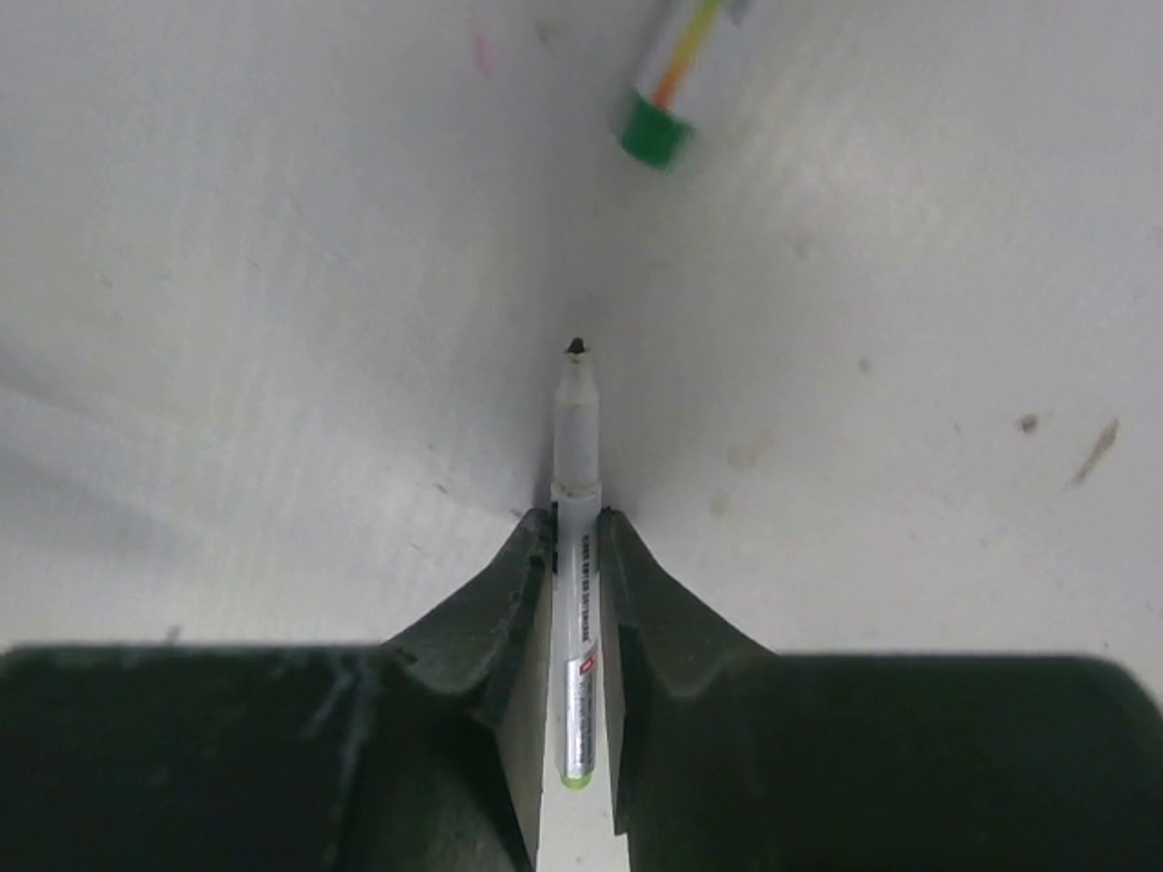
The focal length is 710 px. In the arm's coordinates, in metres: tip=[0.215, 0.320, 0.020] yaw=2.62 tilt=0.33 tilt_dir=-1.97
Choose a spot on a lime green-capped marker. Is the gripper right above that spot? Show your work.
Lime green-capped marker: pixel (676, 89)
Going straight down, the gripper lands at: (577, 524)
Offset right in the picture ≈ 0.014 m
Offset up in the picture ≈ 0.084 m
Picture right, in the arm's axes = (cos(yaw), sin(yaw)) = (cos(2.62), sin(2.62)) = (-0.867, 0.498)
Picture up, in the arm's axes = (-sin(yaw), cos(yaw)) = (-0.498, -0.867)
Move = offset right * picture right + offset up * picture up = 0.014 * (-0.867, 0.498) + 0.084 * (-0.498, -0.867) = (-0.054, -0.066) m
Target = tip + move = (0.215, 0.320) + (-0.054, -0.066) = (0.161, 0.254) m
Distance to move = sqrt((-0.054)^2 + (-0.066)^2) = 0.085 m
Lined up (within 0.02 m)? 0.085 >= 0.02, so no
